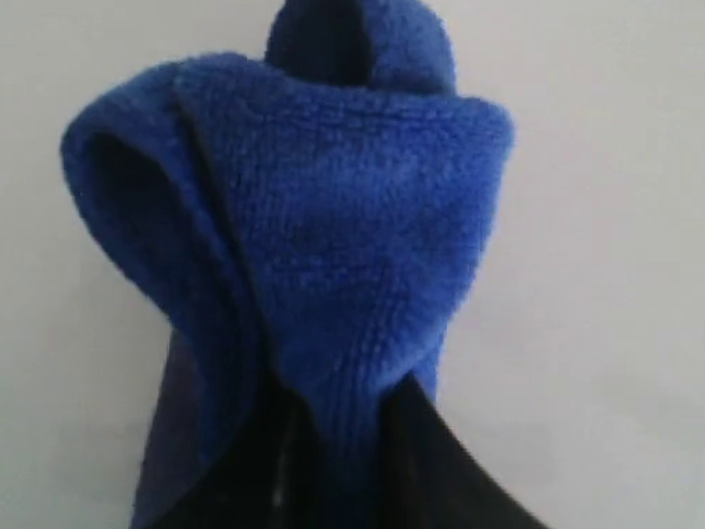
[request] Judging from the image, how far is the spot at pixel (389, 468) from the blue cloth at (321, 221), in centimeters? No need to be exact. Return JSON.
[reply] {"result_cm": 4}
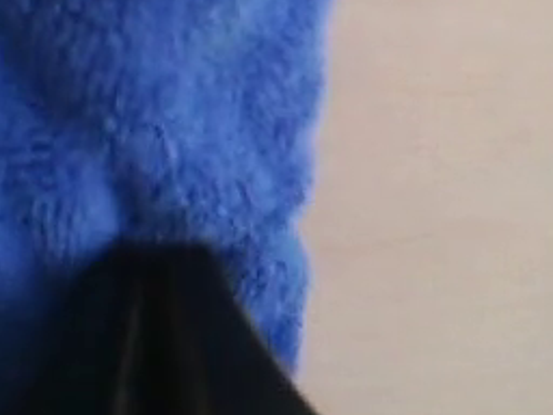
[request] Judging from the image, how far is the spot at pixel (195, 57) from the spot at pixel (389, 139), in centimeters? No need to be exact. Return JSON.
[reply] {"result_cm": 6}
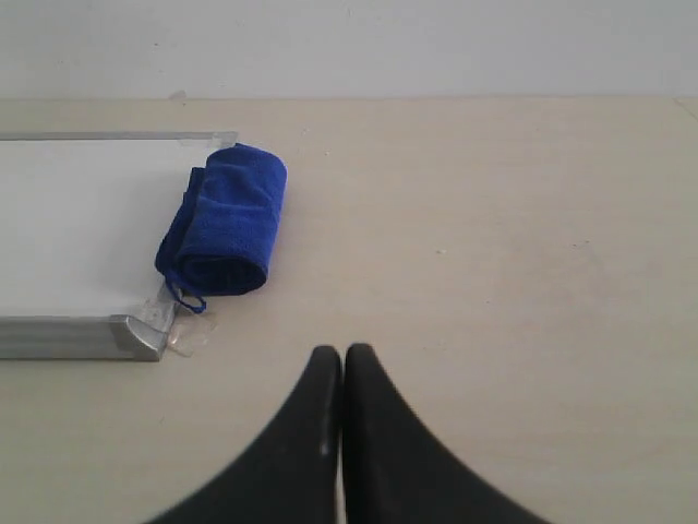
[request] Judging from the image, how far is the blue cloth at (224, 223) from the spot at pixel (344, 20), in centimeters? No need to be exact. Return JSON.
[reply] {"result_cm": 31}
